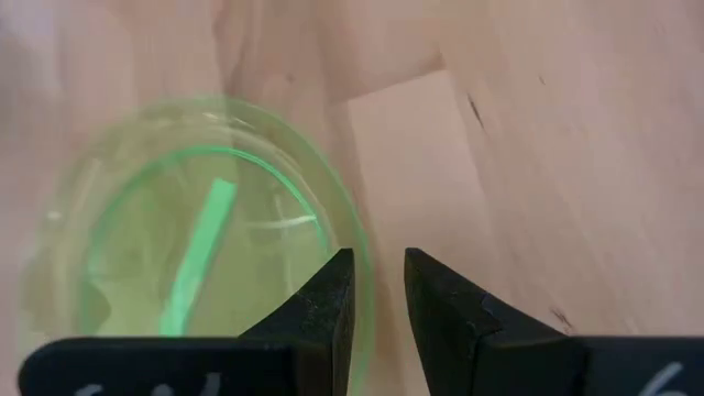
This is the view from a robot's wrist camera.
Horizontally, the green plate located at (209, 253) is offset from the gripper to the left.
The forward distance from the fingertips along the approach axis to the green plate located at (209, 253) is 36 mm.
